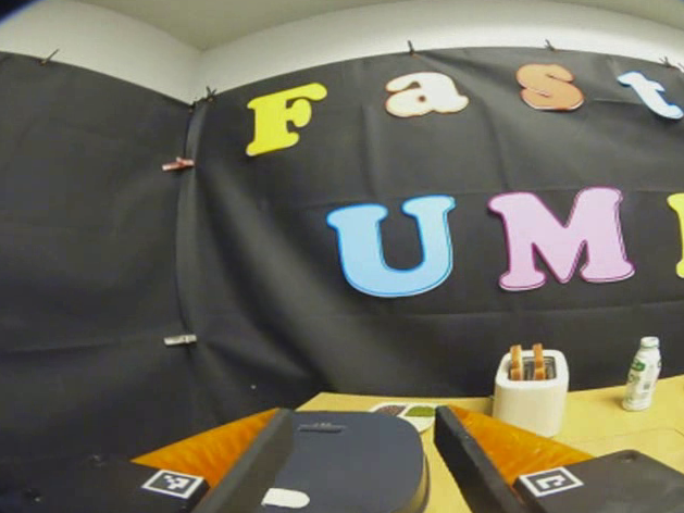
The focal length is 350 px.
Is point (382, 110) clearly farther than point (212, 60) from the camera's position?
No

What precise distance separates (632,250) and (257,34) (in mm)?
1668

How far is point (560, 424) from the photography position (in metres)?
0.454

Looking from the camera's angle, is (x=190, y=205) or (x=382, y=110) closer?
(x=382, y=110)

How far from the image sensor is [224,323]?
3.505ft

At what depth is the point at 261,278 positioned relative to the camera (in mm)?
994

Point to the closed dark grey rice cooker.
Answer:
[343,487]

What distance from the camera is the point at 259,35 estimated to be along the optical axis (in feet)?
3.936

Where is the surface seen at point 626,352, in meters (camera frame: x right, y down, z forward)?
(0.739, 0.274, 0.640)

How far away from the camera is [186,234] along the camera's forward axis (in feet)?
3.722

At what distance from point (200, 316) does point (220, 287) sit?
14.4cm

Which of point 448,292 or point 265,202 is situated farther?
point 265,202

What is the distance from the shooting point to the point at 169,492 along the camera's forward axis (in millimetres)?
60

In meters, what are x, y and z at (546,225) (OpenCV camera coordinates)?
(0.501, -0.093, 0.745)

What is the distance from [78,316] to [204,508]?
3.275 ft

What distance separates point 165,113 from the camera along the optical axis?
1117 mm

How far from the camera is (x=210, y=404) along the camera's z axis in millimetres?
1066

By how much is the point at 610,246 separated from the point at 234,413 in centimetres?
128.9
